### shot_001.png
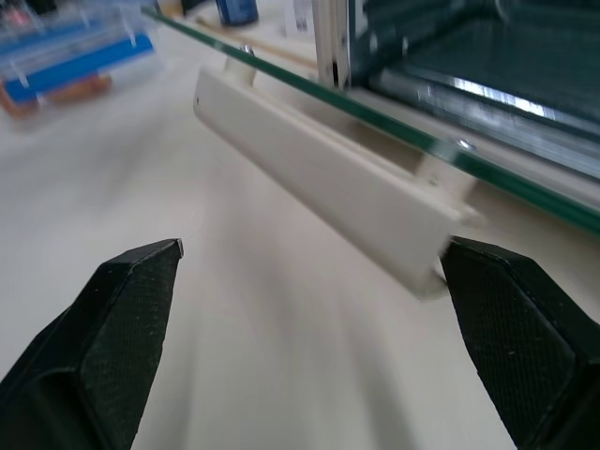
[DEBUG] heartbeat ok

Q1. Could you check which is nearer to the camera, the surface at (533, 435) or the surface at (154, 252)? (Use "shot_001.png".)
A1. the surface at (533, 435)

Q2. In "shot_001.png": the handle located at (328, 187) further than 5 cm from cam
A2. yes

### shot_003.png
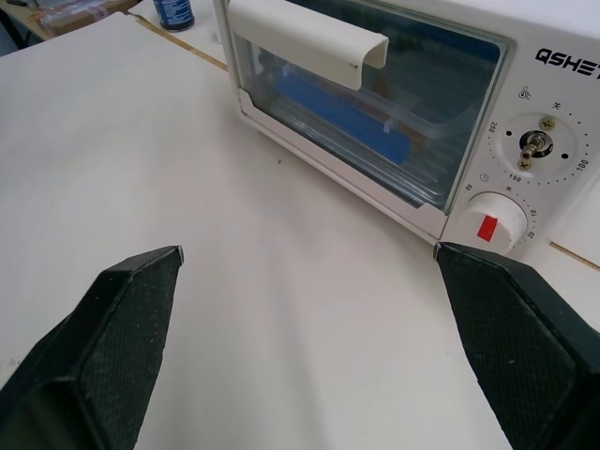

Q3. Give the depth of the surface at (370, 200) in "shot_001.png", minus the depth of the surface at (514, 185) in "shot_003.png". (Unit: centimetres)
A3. -11.1 cm

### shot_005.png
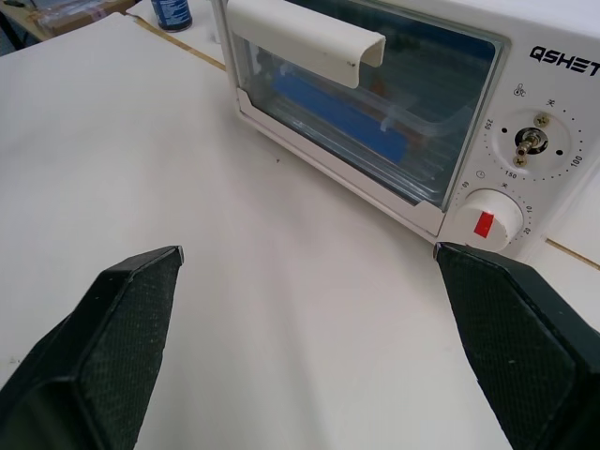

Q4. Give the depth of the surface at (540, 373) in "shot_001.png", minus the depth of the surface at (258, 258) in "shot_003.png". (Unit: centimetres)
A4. -26.4 cm

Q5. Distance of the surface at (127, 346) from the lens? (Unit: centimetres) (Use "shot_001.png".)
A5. 6.9 cm

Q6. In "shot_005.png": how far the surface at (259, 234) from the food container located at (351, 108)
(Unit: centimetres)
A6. 13.7 cm

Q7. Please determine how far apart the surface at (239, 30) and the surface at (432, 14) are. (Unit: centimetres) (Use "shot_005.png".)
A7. 14.2 cm

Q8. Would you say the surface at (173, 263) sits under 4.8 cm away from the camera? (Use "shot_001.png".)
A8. no

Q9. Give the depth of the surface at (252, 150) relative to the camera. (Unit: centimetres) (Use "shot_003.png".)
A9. 42.1 cm

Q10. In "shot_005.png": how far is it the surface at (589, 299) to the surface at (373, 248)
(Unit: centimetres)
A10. 16.2 cm

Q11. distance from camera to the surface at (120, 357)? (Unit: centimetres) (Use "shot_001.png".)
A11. 6.6 cm

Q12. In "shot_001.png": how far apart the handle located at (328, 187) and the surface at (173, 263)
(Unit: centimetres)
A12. 4.9 cm

